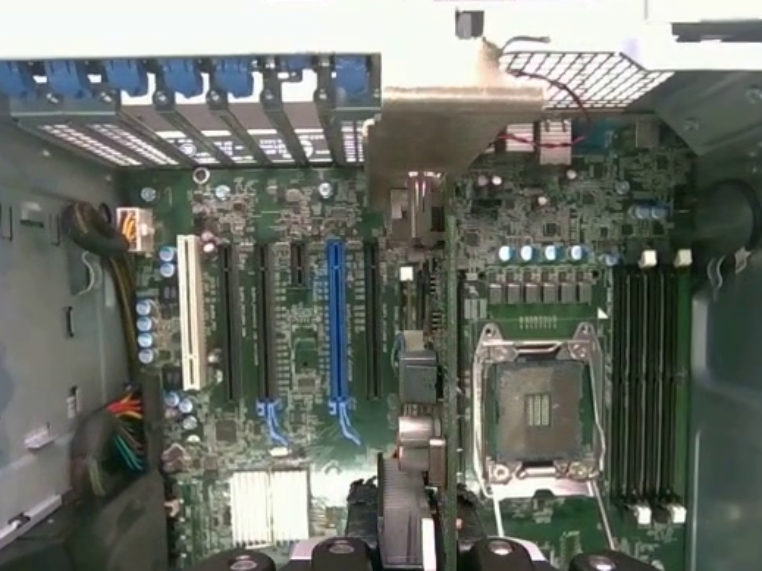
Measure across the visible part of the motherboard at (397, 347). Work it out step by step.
Actual size ≈ 31.6 cm
Edges: (140, 347), (687, 347)
Size in the image = 687 − 140 = 547 px
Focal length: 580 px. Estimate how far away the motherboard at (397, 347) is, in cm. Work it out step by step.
Depth = focal length × actual size ÷ size in the image = 580 × 31.6 ÷ 547 = 33.5 cm
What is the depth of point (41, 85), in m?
0.214
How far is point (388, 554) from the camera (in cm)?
11.1
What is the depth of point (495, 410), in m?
0.337
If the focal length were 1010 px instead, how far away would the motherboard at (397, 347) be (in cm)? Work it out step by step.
Depth = focal length × actual size ÷ size in the image = 1010 × 31.6 ÷ 547 = 58.3 cm
